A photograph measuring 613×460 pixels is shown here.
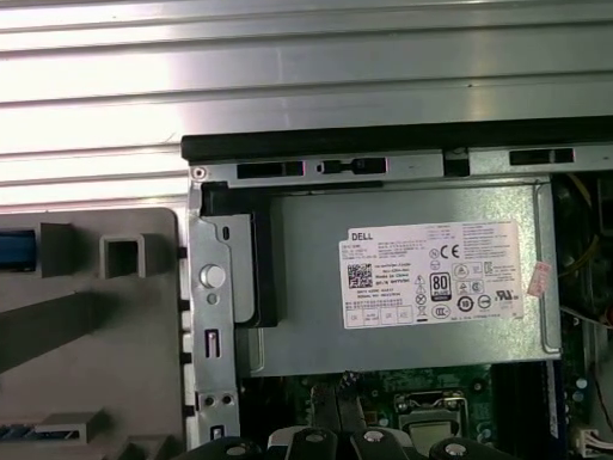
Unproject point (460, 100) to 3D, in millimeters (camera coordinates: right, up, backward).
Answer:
(119, 99, -360)

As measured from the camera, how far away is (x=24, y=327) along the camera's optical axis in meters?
0.26

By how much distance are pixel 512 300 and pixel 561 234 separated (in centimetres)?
18.1

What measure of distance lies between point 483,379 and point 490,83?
0.22 m

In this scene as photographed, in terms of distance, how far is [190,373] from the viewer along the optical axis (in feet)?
1.16

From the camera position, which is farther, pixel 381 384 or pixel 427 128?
pixel 381 384

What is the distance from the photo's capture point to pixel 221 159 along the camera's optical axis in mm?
190

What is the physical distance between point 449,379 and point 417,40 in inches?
10.06

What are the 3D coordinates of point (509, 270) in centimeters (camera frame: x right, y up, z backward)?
(8.7, -1.7, -20.1)

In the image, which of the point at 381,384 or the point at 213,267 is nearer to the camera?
the point at 213,267

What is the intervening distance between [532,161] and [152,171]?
268mm

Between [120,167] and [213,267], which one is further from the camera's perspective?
[120,167]

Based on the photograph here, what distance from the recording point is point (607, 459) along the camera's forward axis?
324 mm

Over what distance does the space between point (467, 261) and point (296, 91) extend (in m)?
0.21

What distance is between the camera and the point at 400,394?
33.9 centimetres

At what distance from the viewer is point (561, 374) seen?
0.31m

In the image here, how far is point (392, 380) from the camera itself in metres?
0.34

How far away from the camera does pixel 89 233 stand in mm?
353

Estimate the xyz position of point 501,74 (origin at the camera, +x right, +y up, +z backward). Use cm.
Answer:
(15.1, 12.0, -36.1)

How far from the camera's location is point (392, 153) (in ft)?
0.63

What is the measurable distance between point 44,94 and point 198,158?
0.24m
